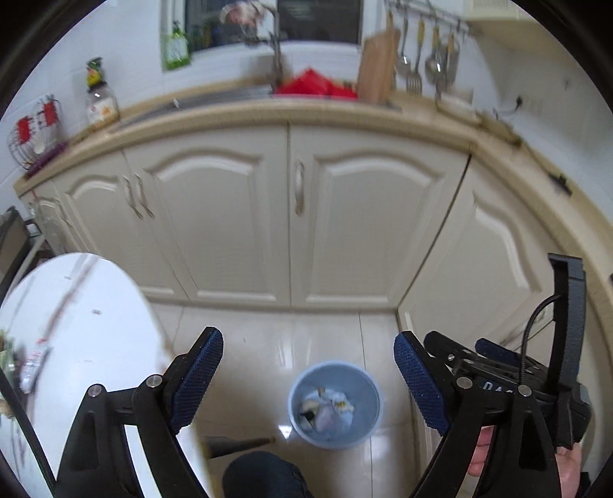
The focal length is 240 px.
Question: I'm trying to tell which is farther from the camera, the counter seen at [267, 107] or the light blue waste bin seen at [334, 406].
Answer: the light blue waste bin

Question: So which is further, the surface at [443, 243] or the surface at [307, 83]?
Answer: the surface at [443, 243]

Question: Work out whether the surface at [429, 151] or the surface at [455, 386] is the more distant one.
Answer: the surface at [429, 151]

